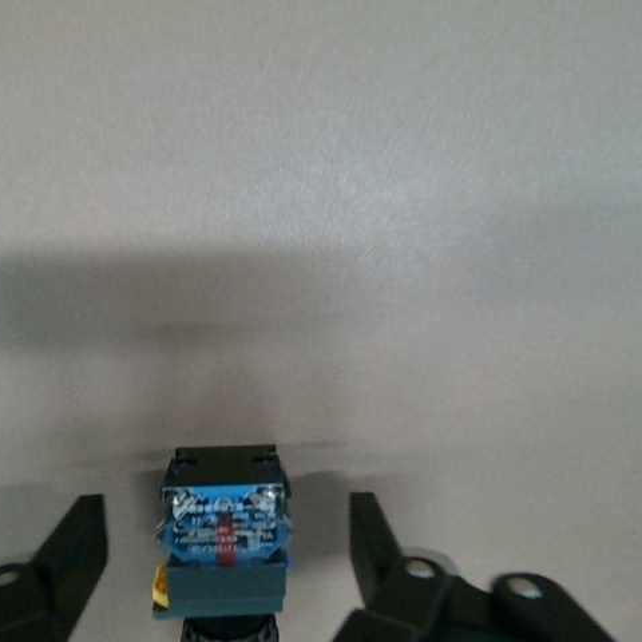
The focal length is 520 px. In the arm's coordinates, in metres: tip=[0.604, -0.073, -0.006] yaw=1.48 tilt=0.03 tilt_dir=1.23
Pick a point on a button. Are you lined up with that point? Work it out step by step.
Button: pixel (221, 528)
Where the gripper would land: (227, 511)
Error right in the image: about -0.001 m
Error up in the image: about 0.011 m, ignoring height (the point only appears below the landing spot because of the viewpoint)
Image right, in the arm's axes = (cos(yaw), sin(yaw)) = (cos(1.48), sin(1.48)) = (0.091, 0.996)
Image up, in the arm's axes = (-sin(yaw), cos(yaw)) = (-0.996, 0.091)
Move = error right * image right + error up * image up = -0.001 * (0.091, 0.996) + 0.011 * (-0.996, 0.091) = (-0.011, 0.000) m
Goal = tip + move = (0.604, -0.073) + (-0.011, 0.000) = (0.593, -0.073) m
Distance to move = sqrt((-0.011)^2 + 0.000^2) = 0.011 m
Lined up (within 0.02 m)? 0.011 < 0.02, so yes
